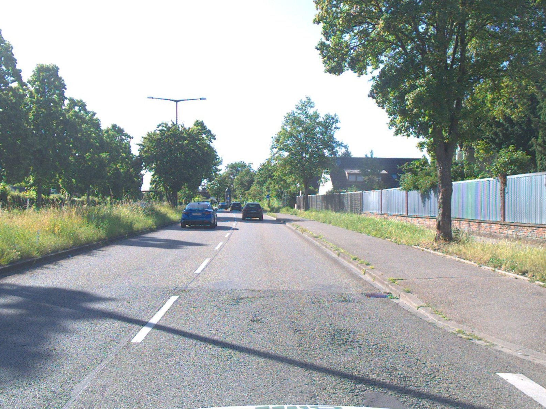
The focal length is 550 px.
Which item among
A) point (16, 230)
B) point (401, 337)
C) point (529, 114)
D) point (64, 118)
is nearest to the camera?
point (401, 337)

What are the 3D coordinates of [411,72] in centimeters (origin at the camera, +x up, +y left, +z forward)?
(334, -366, 1463)

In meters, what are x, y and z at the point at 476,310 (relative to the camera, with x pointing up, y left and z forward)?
(-1.45, -2.91, 7.91)

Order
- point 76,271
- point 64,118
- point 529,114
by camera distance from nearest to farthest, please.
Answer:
point 76,271 → point 529,114 → point 64,118

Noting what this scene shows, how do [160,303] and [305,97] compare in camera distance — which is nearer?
[160,303]

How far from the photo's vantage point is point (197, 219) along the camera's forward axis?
29.7 meters

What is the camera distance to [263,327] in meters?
6.98

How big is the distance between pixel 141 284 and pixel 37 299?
6.53ft

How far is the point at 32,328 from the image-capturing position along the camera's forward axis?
267 inches

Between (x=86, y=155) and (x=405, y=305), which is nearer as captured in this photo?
(x=405, y=305)

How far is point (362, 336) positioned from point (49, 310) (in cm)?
436

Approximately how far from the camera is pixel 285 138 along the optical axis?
5626 cm

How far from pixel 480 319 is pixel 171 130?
43602 mm

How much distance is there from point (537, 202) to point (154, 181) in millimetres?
37937

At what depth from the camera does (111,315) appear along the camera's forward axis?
749 cm

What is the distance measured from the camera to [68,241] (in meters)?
15.6

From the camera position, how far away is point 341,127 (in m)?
59.5

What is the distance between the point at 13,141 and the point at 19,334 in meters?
47.2

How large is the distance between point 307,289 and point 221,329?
3.58 meters

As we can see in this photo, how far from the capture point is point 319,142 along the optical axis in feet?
195

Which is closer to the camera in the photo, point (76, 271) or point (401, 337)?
point (401, 337)

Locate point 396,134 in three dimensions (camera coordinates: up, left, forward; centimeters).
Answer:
(195, -358, 1605)

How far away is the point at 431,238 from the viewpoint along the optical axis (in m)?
17.0
